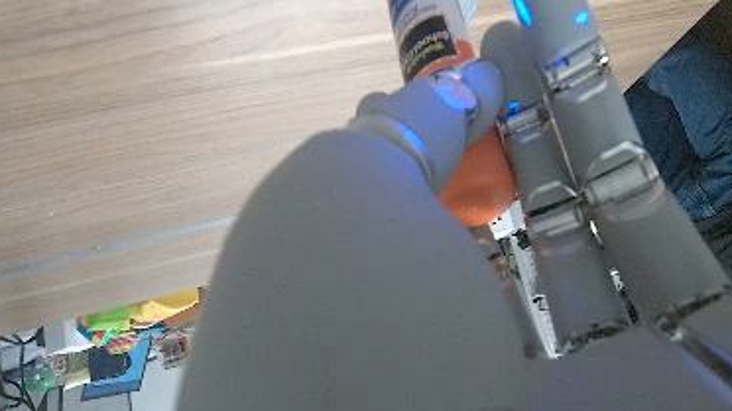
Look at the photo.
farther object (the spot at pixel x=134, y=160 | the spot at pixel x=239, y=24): the spot at pixel x=134, y=160
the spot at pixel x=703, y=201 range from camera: 1.276m
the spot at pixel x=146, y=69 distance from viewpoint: 0.257m
